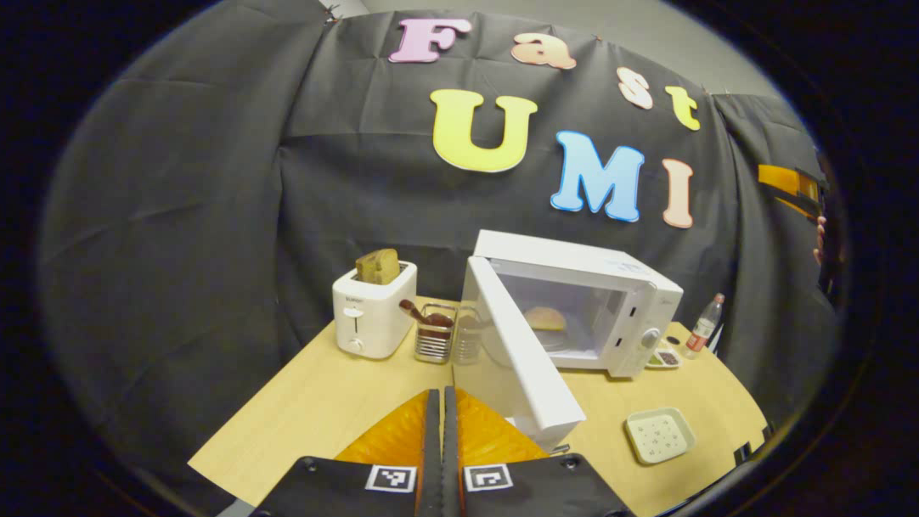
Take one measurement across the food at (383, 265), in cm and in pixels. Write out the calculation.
True size ≈ 9.2 cm
Edge pixels: (357, 271), (399, 263)
Size in pixels = √((399 − 357)² + (271 − 263)²) = 43 px
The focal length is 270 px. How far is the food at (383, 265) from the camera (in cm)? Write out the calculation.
Distance from the camera = focal length × true size / size in pixels = 270 × 9.2 / 43 = 57.8 cm
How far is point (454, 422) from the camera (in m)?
0.10
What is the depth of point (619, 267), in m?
0.48
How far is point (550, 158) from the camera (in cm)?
79.3
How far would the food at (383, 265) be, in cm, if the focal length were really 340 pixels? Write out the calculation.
Distance from the camera = focal length × true size / size in pixels = 340 × 9.2 / 43 = 72.7 cm
